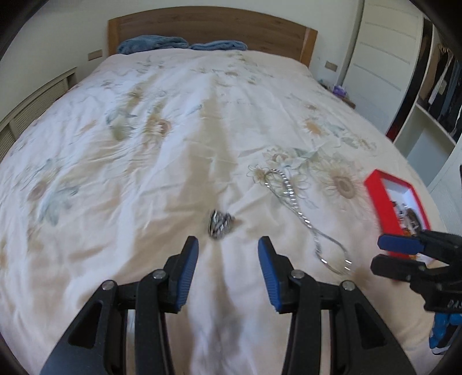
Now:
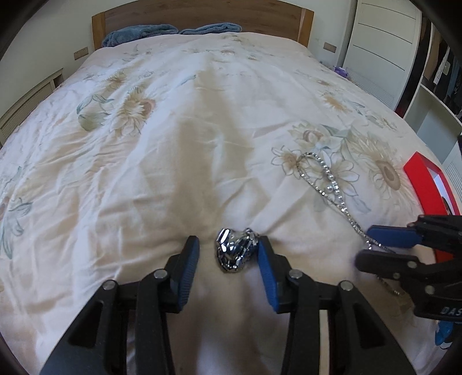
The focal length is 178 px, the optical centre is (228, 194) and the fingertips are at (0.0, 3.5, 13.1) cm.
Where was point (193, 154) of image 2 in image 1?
[198, 166]
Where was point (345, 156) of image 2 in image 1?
[302, 171]
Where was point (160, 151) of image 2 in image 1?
[178, 162]
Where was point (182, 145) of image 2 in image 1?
[192, 160]
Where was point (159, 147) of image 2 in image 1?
[178, 159]
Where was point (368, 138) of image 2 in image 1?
[333, 158]
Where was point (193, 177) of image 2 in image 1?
[197, 178]
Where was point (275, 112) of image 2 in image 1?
[258, 138]
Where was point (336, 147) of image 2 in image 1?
[296, 165]
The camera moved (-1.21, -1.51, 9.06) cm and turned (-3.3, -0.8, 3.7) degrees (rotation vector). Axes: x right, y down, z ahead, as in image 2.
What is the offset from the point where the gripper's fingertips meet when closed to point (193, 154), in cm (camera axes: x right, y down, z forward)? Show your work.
Match in image 1: (198, 166)
Lens distortion: small
Without the rotation = (198, 166) rotated by (3.3, 0.8, -3.7) degrees = (198, 157)
Disparity in x = 198 - 193 = 5 px, too small to triangulate
Depth ≈ 12.7 cm
Right of the camera = (x - centre x) * depth / focal length = (193 - 228) * 12.7 / 178 = -2.5 cm
Down from the camera = (y - centre y) * depth / focal length = (154 - 194) * 12.7 / 178 = -2.9 cm
From the fingertips = (right, down, depth) - fingertips = (-2.5, -2.9, 12.7) - (0.0, 3.5, 13.1) = (-2.5, -6.4, -0.4) cm
Is that point where the fingertips would close? no
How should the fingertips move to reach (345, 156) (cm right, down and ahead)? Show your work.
Match in image 1: (302, 171)
Lens distortion: too large to triangulate
Depth ≈ 16.2 cm
Right of the camera ≈ 12.9 cm
Down from the camera ≈ -4.2 cm
From the fingertips = (right, down, depth) - fingertips = (12.9, -4.2, 16.2) - (0.0, 3.5, 13.1) = (12.9, -7.7, 3.1) cm
Is that point where the fingertips would close? no
